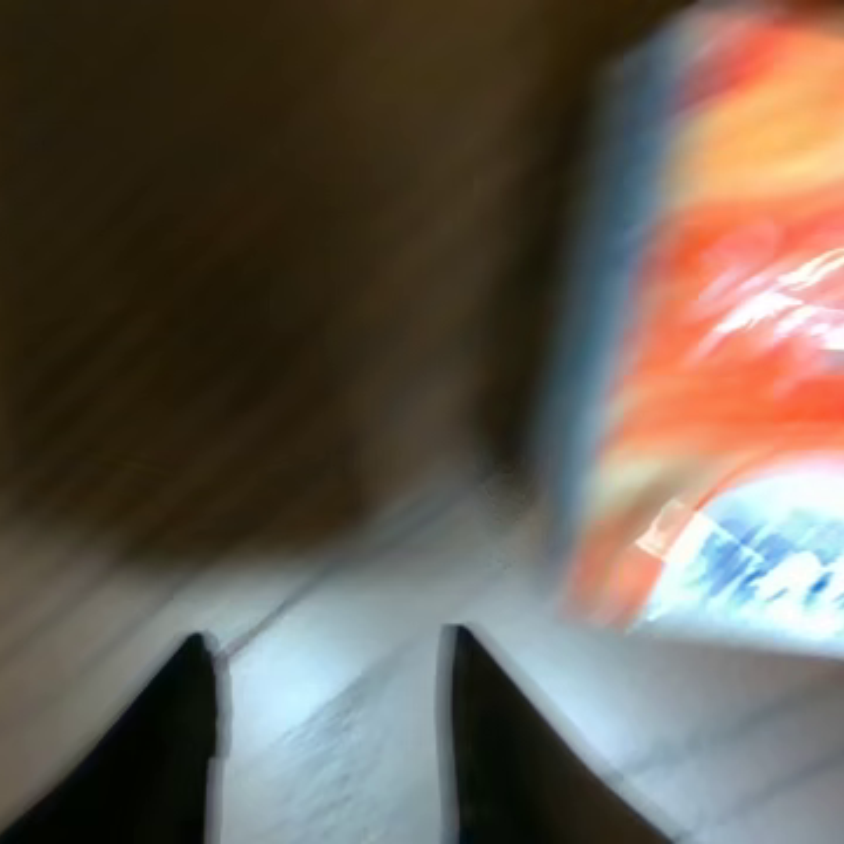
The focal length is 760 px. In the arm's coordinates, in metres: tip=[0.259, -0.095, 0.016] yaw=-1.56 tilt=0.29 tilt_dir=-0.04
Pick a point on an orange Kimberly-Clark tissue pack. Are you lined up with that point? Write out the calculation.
Orange Kimberly-Clark tissue pack: at (821, 266)
Where the gripper would land: (314, 606)
Offset right in the picture ≈ 0.059 m
Offset up in the picture ≈ 0.053 m
Picture right, in the arm's axes = (cos(yaw), sin(yaw)) = (cos(-1.56), sin(-1.56)) = (0.011, -1.000)
Picture up, in the arm's axes = (-sin(yaw), cos(yaw)) = (1.000, 0.011)
Move = offset right × picture right + offset up × picture up = 0.059 × (0.011, -1.000) + 0.053 × (1.000, 0.011) = (0.054, -0.058) m
Goal = tip + move = (0.259, -0.095) + (0.054, -0.058) = (0.313, -0.153) m
Length of the move = √(0.054² + (-0.058)²) = 0.079 m
Lined up (within 0.02 m)? 0.079 ≥ 0.02, so no
